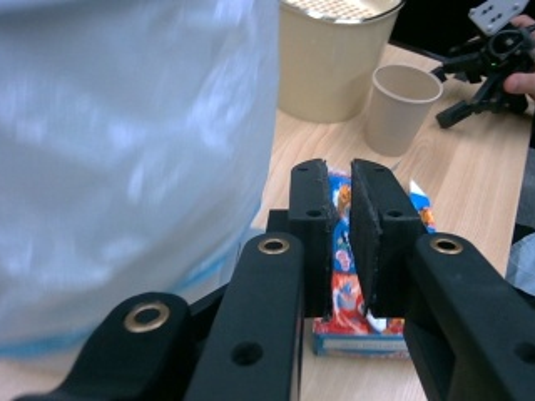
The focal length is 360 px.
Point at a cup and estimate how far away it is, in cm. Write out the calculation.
Position in the image: (407, 89)
Edges: (395, 156), (410, 67)
Size in pixels = sqrt((410 - 395)**2 + (156 - 67)**2) = 90 px
Physical size ~ 10.0 cm
Distance = focal length * physical size / size in pixels = 360 * 10.0 / 90 = 40.0 cm
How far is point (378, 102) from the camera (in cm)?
37.7
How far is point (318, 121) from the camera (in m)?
0.444
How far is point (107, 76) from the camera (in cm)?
8.0
